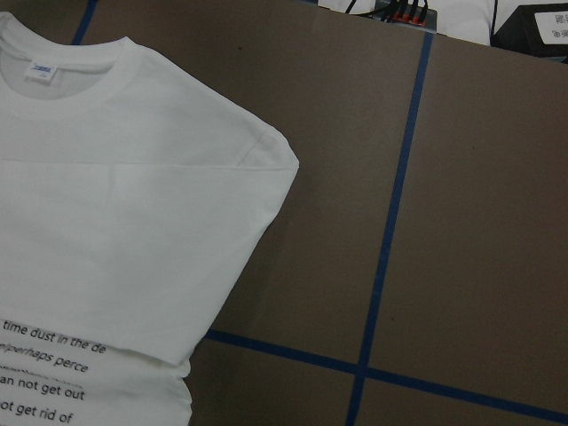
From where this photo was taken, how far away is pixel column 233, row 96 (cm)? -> I'd say 47 cm.
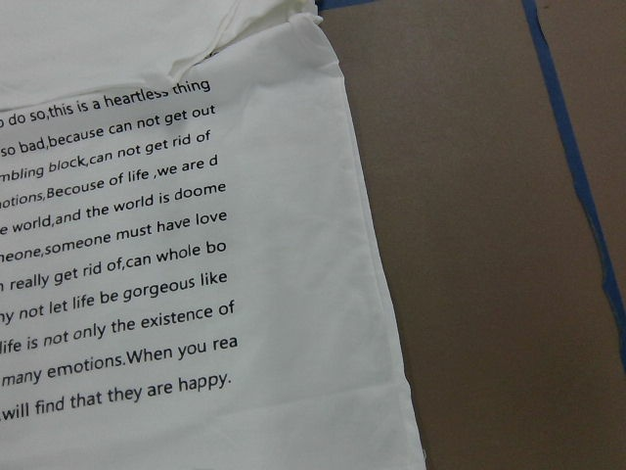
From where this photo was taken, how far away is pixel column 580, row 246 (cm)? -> I'd say 30 cm.
